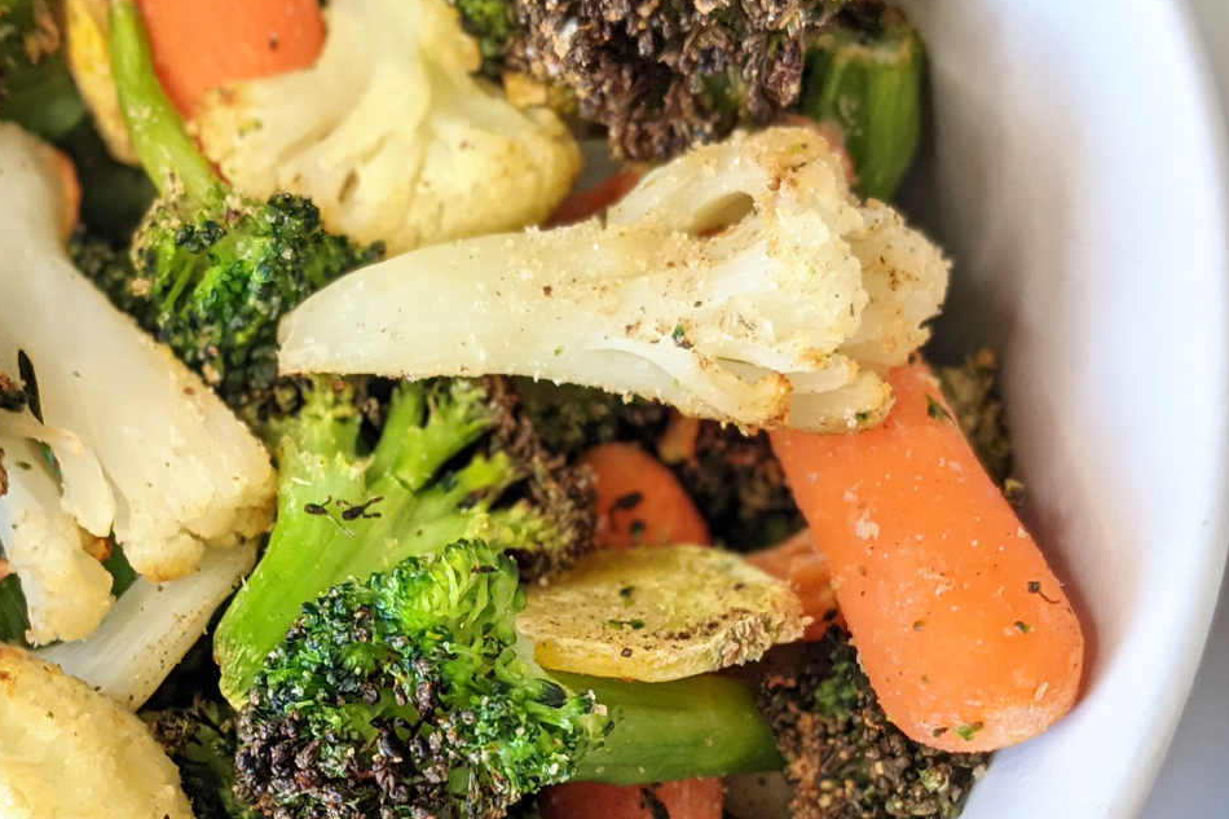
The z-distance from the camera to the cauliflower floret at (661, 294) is 8 in.
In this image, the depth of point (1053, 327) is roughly 8 in.
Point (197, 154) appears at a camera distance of 8 in.
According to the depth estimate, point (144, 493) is 8 in from the camera.
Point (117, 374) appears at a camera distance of 8 in.
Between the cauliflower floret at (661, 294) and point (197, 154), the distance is 2 in.
